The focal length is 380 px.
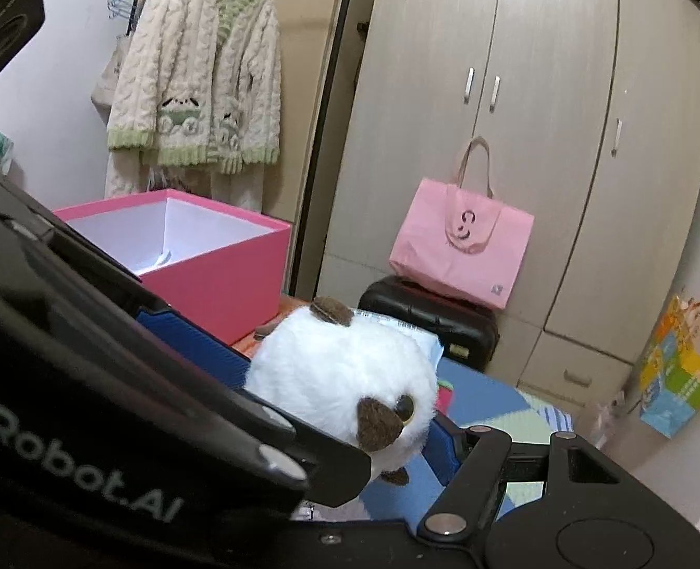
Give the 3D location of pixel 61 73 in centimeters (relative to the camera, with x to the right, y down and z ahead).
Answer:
(-105.6, -83.9, 99.9)

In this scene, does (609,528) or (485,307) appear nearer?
(609,528)

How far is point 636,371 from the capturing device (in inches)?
36.61

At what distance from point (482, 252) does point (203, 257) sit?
0.771 m

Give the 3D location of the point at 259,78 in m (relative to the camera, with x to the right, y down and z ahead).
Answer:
(-0.272, -0.653, 1.075)

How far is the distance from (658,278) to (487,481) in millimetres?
1176

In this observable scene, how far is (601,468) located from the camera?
2.68 inches

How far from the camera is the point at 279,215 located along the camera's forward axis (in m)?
1.366

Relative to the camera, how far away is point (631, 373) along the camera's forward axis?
95.2cm

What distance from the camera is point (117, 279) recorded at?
0.364ft

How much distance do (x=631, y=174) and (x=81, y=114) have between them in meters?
1.879

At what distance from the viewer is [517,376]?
3.603ft

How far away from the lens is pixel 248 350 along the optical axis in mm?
375

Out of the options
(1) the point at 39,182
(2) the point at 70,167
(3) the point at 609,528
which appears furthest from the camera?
(2) the point at 70,167

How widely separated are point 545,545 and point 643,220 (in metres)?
1.147

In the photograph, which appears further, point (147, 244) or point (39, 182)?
point (39, 182)

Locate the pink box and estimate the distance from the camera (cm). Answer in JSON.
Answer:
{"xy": [211, 270], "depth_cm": 30.6}

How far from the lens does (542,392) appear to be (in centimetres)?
108.2
